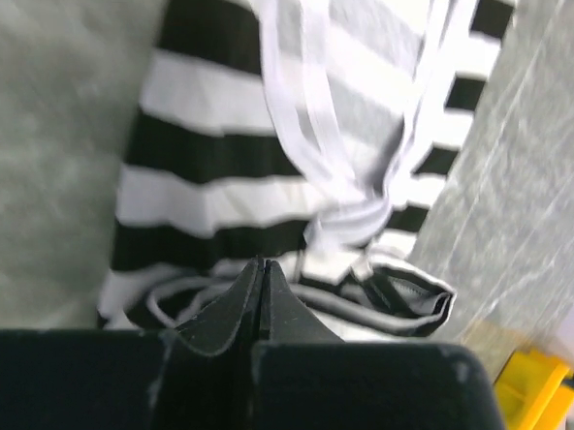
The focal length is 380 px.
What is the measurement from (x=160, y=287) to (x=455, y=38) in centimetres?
18.8

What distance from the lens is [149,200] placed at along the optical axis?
0.436 feet

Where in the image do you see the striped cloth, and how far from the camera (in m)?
(214,142), 0.136 m

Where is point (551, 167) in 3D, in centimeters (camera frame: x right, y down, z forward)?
(25.1, -4.6, 36.2)

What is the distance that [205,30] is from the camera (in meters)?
0.123

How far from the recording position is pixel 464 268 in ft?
1.084

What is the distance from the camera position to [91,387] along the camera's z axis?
3.0 centimetres

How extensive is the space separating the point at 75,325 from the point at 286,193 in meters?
0.099

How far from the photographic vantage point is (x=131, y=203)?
0.131 m

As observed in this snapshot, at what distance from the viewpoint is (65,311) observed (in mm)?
137

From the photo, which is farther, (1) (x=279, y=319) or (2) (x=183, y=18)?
(2) (x=183, y=18)

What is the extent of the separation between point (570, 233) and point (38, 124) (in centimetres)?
57.4

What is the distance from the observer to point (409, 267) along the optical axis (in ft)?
0.756

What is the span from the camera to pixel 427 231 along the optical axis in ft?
0.883

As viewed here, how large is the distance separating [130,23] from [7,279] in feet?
0.301

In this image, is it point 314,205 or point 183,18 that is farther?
point 314,205

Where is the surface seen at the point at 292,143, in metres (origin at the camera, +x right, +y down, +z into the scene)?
(0.002, -0.031, 0.164)
